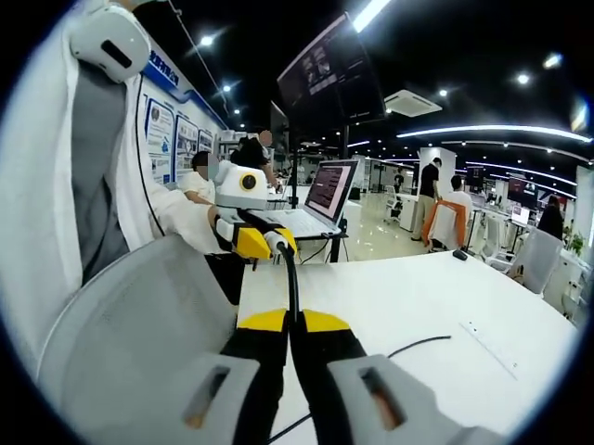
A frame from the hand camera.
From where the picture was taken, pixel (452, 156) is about 434.4 cm away.
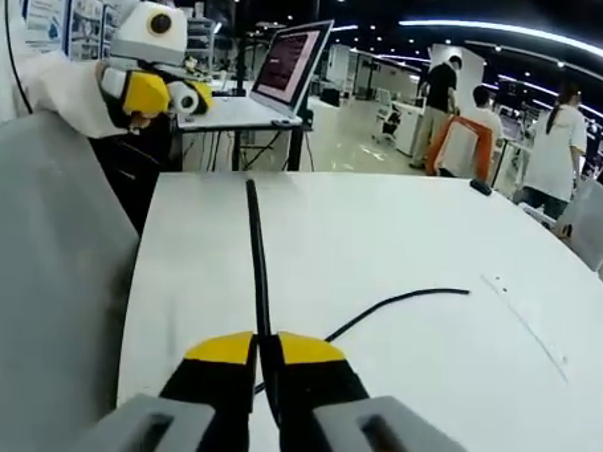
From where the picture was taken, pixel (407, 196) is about 70.4 cm away.
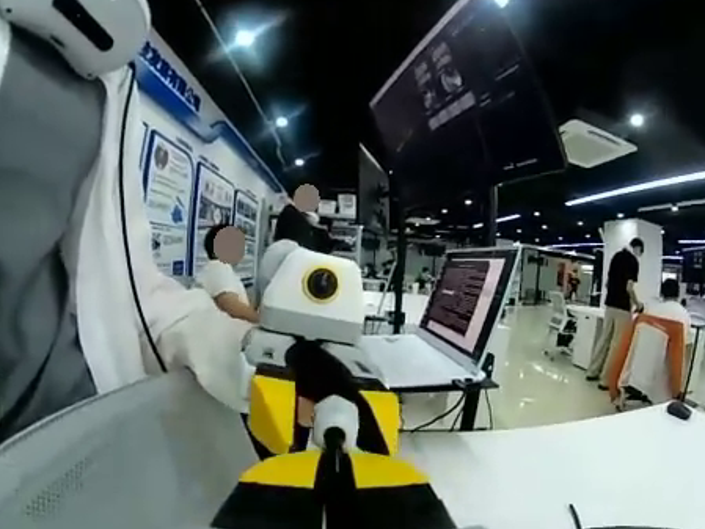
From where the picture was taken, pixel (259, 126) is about 362.3 cm away.
